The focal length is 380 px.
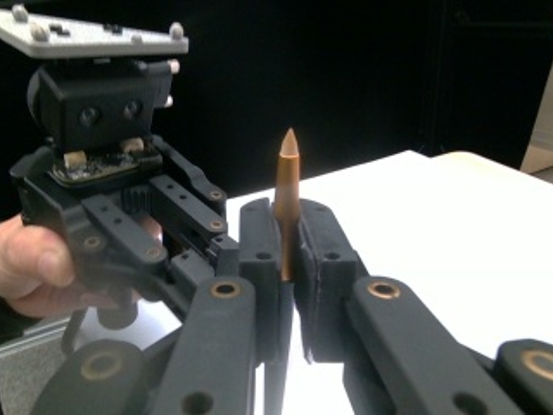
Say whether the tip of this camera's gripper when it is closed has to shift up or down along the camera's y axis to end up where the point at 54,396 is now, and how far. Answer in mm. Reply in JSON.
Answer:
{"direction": "down", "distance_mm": 18}

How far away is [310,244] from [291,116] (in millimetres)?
1240

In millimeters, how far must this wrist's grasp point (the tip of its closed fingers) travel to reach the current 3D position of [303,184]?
438

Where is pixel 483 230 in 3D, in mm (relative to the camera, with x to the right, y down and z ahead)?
(217, 25, 410)

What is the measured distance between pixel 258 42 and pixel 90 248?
45.14 inches

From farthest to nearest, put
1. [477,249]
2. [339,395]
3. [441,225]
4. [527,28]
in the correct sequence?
[527,28], [441,225], [477,249], [339,395]

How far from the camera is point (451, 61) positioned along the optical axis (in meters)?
1.32

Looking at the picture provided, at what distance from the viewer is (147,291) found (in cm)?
13.1

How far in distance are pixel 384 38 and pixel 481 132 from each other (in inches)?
17.98

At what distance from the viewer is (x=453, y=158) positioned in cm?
61.8

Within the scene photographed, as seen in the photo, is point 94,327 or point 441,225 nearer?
point 94,327

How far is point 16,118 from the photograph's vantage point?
996 millimetres

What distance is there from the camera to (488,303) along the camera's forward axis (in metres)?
0.32

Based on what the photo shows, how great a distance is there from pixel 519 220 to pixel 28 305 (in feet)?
1.50

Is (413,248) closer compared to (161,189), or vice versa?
(161,189)

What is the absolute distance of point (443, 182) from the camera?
0.51m

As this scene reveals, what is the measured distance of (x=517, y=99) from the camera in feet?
3.88

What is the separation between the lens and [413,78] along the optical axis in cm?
139.5

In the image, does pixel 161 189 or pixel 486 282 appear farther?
pixel 486 282

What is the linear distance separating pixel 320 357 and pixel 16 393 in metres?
1.32

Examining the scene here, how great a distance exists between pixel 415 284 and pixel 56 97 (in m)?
0.32

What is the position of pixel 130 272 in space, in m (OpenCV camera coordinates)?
(-0.052, 0.023, 0.130)

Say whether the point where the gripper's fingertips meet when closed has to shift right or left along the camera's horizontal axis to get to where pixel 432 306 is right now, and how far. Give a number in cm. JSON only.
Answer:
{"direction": "right", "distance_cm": 13.0}

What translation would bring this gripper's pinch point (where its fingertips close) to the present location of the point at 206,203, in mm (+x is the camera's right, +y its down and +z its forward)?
(-32, -8, 54)

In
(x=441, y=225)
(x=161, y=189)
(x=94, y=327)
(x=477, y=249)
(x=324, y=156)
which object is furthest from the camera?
(x=324, y=156)

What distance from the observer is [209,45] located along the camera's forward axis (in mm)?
1099

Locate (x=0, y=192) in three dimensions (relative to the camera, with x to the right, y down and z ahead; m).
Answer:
(-0.823, -0.044, 1.058)
